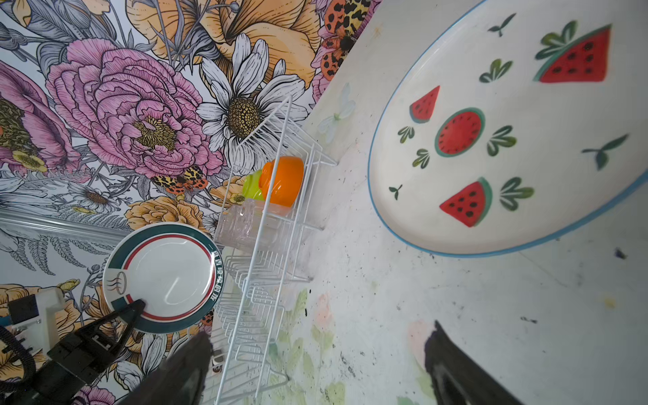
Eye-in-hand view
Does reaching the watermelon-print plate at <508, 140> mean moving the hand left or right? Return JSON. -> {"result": "right"}
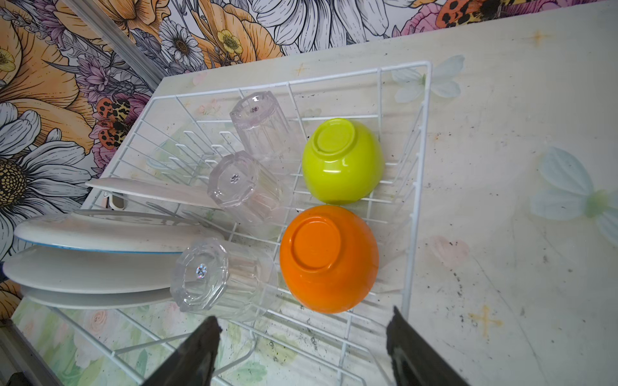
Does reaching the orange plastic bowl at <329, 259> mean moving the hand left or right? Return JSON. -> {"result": "right"}
